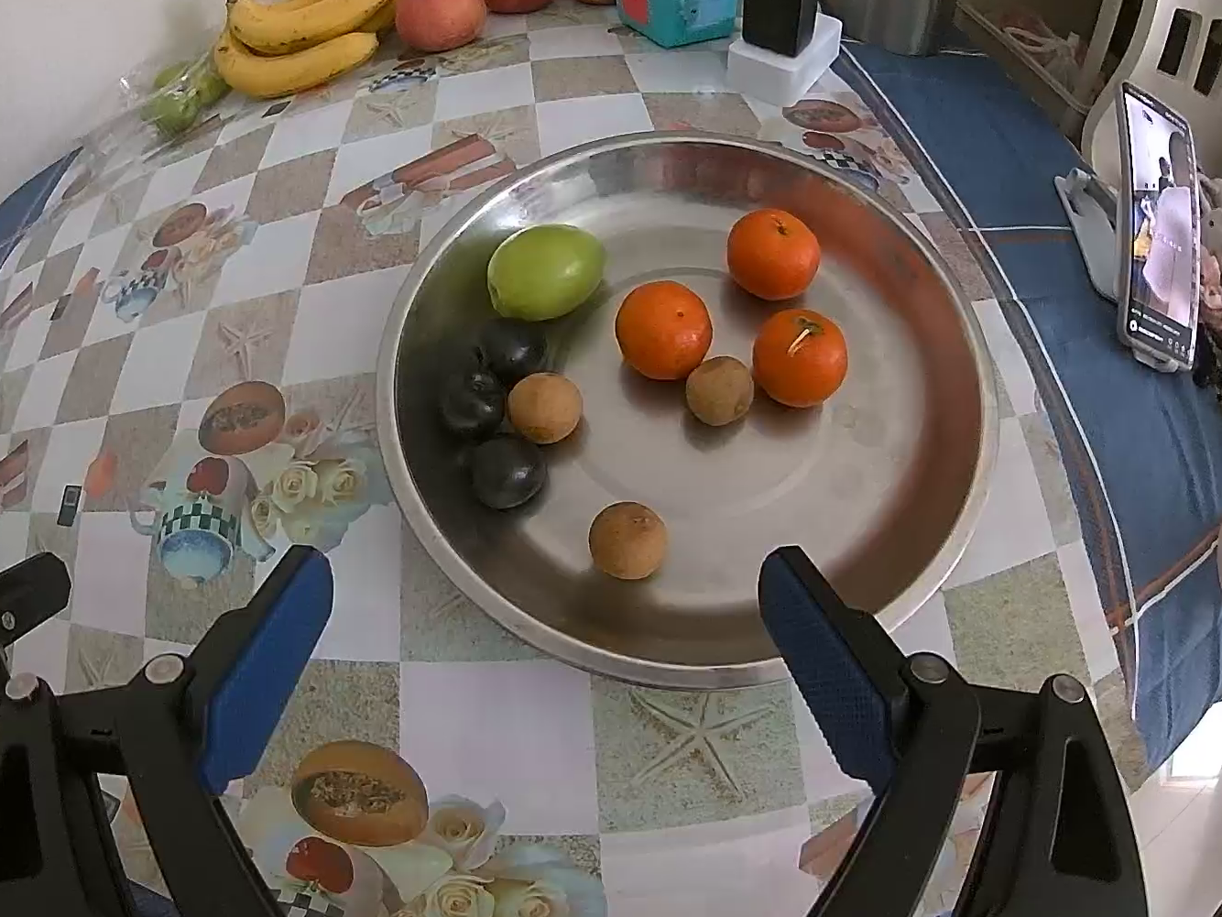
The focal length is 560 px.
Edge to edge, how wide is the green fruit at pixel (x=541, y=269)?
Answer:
About 48 millimetres, judging by the image.
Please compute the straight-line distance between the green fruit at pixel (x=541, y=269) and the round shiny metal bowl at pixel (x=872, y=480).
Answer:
Looks like 153 millimetres.
